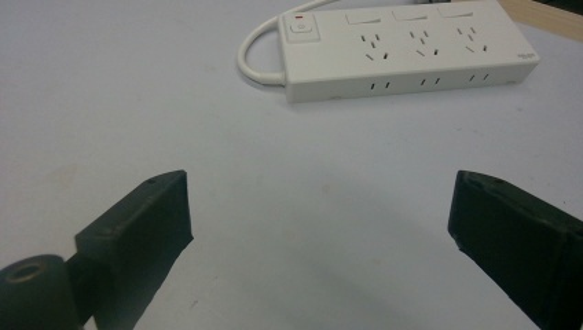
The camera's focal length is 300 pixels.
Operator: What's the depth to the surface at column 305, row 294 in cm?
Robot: 17.9 centimetres
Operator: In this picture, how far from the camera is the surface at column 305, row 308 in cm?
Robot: 17.5 centimetres
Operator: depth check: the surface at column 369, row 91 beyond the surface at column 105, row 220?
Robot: yes
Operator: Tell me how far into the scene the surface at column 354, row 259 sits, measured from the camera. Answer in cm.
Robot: 19.0 centimetres
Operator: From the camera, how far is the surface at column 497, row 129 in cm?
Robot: 24.2 centimetres
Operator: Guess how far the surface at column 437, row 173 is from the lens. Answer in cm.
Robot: 22.1 centimetres
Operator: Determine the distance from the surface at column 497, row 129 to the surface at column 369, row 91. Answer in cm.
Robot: 10.8 centimetres
